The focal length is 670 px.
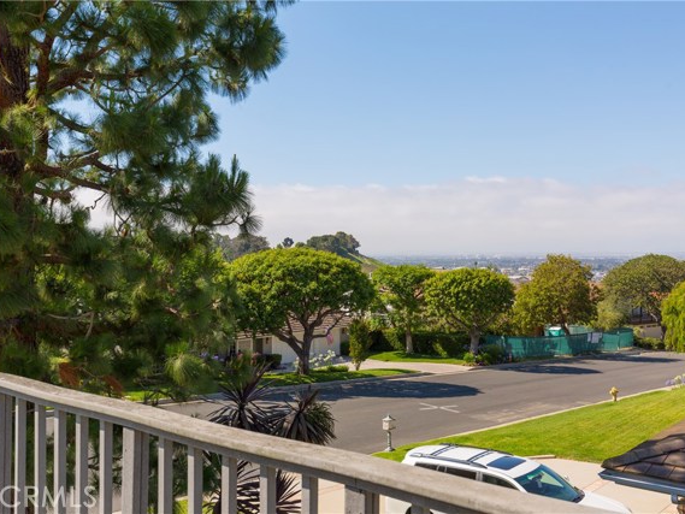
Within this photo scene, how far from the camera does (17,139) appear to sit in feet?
18.5

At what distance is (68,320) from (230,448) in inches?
221

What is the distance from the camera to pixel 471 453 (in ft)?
34.5

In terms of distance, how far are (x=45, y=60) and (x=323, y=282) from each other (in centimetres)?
2270

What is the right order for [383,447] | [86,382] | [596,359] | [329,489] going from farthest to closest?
[596,359] > [383,447] > [86,382] > [329,489]

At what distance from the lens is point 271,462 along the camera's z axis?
5.23 feet

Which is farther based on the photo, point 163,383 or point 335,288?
point 335,288

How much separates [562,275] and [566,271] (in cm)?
47

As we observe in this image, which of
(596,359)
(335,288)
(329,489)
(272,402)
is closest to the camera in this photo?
(329,489)

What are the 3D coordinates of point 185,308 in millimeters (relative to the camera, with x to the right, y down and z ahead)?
(-1671, 553, 7162)

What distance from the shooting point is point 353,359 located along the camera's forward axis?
109 ft

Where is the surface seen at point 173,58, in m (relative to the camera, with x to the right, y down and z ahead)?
(-1.69, -1.99, 6.72)

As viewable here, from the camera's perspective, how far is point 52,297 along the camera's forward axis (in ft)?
22.2

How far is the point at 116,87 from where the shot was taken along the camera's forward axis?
704 cm

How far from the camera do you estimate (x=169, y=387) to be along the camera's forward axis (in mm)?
6859

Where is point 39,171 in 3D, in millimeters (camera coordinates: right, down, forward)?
(-2831, -797, 6240)

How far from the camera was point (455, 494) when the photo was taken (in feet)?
4.20

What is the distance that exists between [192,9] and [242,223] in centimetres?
218

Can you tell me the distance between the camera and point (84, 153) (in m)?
6.54

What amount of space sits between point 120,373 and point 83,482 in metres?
4.74

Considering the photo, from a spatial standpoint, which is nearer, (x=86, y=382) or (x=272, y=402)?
(x=86, y=382)

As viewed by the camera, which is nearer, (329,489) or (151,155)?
(329,489)

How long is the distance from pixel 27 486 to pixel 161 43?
4410 mm
